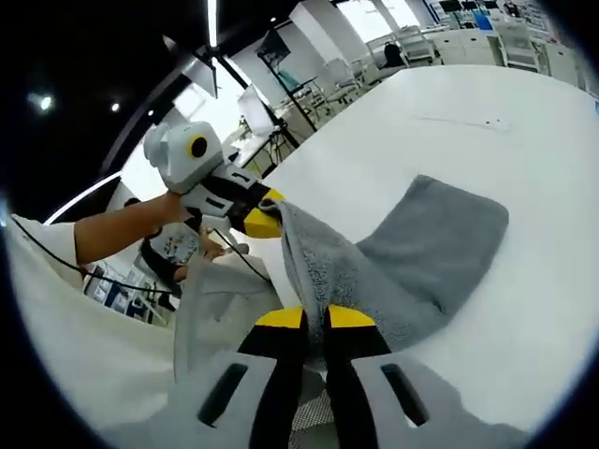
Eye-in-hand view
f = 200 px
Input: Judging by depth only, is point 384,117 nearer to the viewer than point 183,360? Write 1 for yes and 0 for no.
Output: 0
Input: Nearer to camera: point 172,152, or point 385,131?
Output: point 172,152
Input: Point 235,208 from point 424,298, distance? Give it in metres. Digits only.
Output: 0.248
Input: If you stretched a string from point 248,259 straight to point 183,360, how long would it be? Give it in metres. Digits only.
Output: 0.310
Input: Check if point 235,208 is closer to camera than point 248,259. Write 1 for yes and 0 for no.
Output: 1
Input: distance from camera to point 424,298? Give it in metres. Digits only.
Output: 0.201
